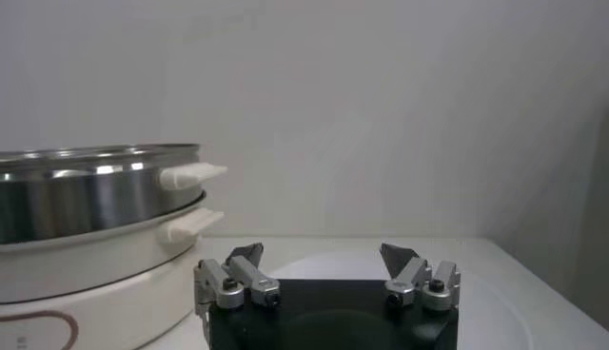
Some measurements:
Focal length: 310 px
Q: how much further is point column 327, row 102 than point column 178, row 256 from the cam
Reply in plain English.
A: Relative to point column 178, row 256, point column 327, row 102 is further back by 10.3 inches.
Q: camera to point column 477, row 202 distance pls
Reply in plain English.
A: The distance from the camera to point column 477, row 202 comes out to 24.9 inches.
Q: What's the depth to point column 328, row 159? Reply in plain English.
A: Relative to the camera, point column 328, row 159 sits at a depth of 25.9 inches.
